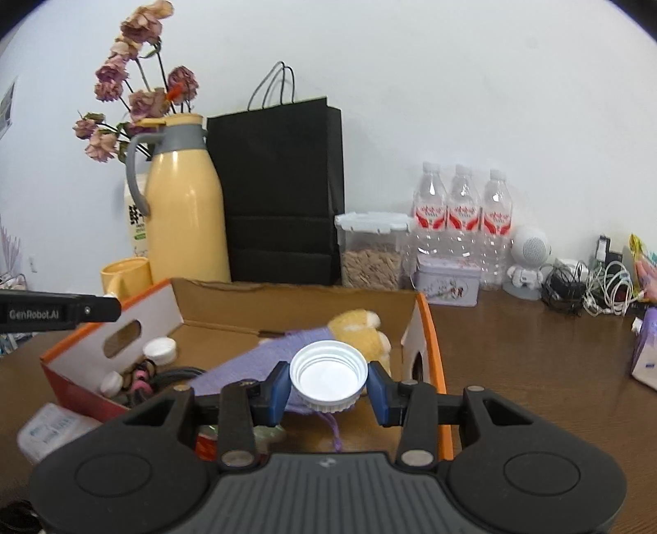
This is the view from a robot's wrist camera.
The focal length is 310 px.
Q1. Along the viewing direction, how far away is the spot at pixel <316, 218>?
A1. Approx. 48.9cm.

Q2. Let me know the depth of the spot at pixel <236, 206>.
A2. Approx. 52.9cm.

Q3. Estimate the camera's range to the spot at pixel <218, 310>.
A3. Approx. 38.3cm.

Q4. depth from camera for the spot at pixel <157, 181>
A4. Approx. 38.1cm.

